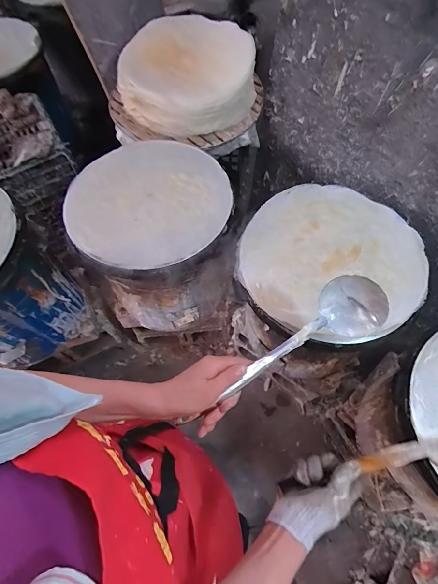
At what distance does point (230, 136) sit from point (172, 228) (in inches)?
17.26

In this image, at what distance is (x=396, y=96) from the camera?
735mm

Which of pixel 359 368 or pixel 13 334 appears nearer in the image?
pixel 13 334

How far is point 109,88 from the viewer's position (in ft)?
3.620

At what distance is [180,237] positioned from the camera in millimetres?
741

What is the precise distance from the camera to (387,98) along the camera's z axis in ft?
2.454

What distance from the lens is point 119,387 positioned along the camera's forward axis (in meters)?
0.436

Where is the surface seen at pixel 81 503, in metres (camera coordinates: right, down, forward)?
(-0.100, 0.155, 0.245)

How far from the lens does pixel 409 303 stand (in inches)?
26.41

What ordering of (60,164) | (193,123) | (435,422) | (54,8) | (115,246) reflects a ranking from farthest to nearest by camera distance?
(54,8) > (60,164) > (193,123) > (115,246) > (435,422)

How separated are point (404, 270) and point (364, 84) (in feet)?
1.456

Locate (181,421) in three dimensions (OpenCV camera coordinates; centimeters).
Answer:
(-5.0, 17.1, 44.3)

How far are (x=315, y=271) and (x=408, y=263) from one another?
192 mm

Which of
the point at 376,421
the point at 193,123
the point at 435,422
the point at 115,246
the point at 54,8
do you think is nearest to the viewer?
the point at 435,422

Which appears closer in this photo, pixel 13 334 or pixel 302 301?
pixel 302 301

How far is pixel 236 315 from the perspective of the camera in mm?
1124

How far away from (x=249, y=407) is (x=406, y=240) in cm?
105.3

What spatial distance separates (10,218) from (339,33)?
85.2cm

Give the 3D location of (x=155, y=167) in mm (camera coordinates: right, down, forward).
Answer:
(-157, -309, 828)

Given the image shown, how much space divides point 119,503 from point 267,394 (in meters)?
1.299

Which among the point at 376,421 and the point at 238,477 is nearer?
the point at 376,421

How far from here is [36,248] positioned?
0.852 meters

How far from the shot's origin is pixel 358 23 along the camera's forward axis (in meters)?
0.716
